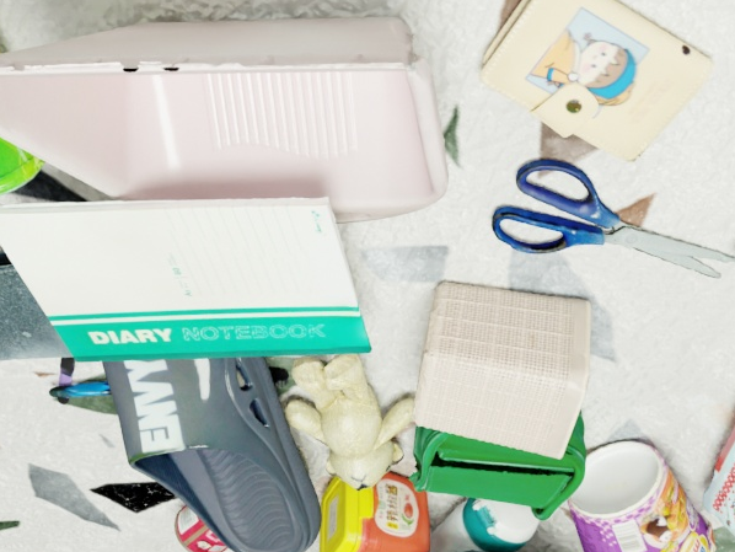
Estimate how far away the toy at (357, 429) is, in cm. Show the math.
Edge pixels: (353, 354), (354, 488)
Physical size across the view ~ 10.2 cm
Size in the image = sqrt((354 - 353)**2 + (488 - 354)**2) = 134 px
Focal length ~ 1130 px
Depth = focal length * physical size / size in the image = 1130 * 10.2 / 134 = 86.0 cm
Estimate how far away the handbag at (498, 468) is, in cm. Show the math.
Edge pixels: (411, 477), (584, 467)
Physical size across the view ~ 13.6 cm
Size in the image = sqrt((584 - 411)**2 + (477 - 467)**2) = 173 px
Depth = focal length * physical size / size in the image = 1130 * 13.6 / 173 = 88.8 cm
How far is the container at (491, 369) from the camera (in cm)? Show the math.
Edge pixels: (422, 352), (587, 382)
Physical size across the view ~ 11.8 cm
Size in the image = sqrt((587 - 422)**2 + (382 - 352)**2) = 168 px
Depth = focal length * physical size / size in the image = 1130 * 11.8 / 168 = 79.4 cm
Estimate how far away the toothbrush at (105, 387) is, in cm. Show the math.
Edge pixels: (49, 392), (288, 375)
Physical size across the view ~ 18.6 cm
Size in the image = sqrt((288 - 49)**2 + (392 - 375)**2) = 240 px
Depth = focal length * physical size / size in the image = 1130 * 18.6 / 240 = 87.6 cm
